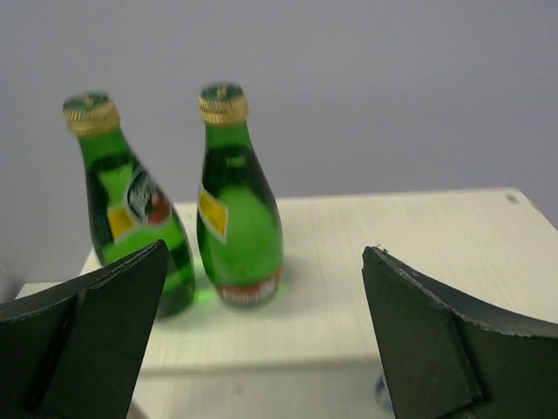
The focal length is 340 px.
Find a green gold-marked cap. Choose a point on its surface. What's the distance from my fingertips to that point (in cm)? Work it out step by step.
Where the fingertips would meet: at (264, 252), depth ≈ 14.9 cm
Green gold-marked cap: at (91, 115), depth ≈ 18.6 cm
Forward = object depth − fingertip depth = 18.6 − 14.9 = 3.7 cm
Right of the fingertips ≈ -9.6 cm
Down from the fingertips ≈ -7.0 cm
Straight-line distance = √(forward² + right² + down²) = √(3.7² + (-9.6)² + (-7.0)²) = 12.4 cm
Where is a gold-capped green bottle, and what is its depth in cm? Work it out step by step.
Pixel: (239, 222)
Edges: (199, 194), (272, 194)
Size in the image = 272 − 199 = 73 px
Physical size ≈ 5.2 cm
Depth = focal length × physical size / size in the image = 340 × 5.2 / 73 = 24.2 cm
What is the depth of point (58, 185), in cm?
58.4
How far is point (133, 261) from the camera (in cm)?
11.8
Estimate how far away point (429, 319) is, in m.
0.084
